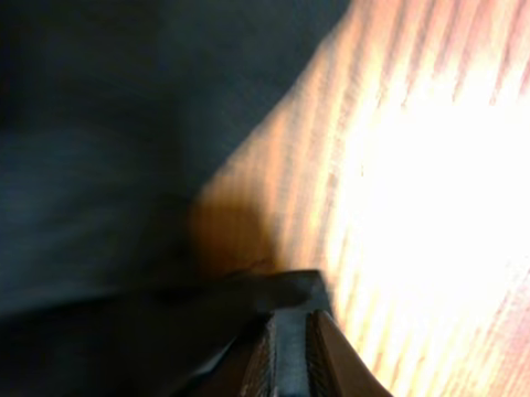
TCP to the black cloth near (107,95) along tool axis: 3.0 cm.
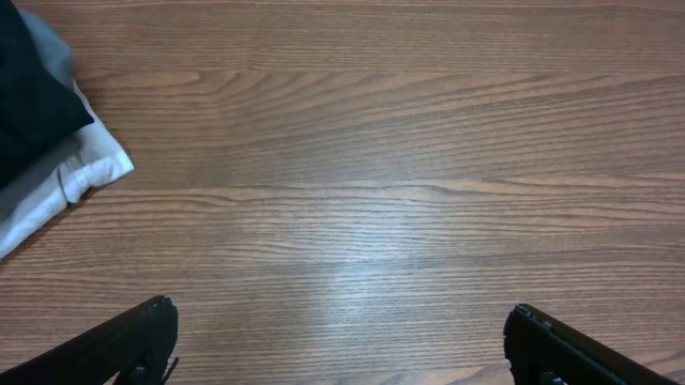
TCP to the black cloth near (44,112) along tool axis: 14.5 cm.
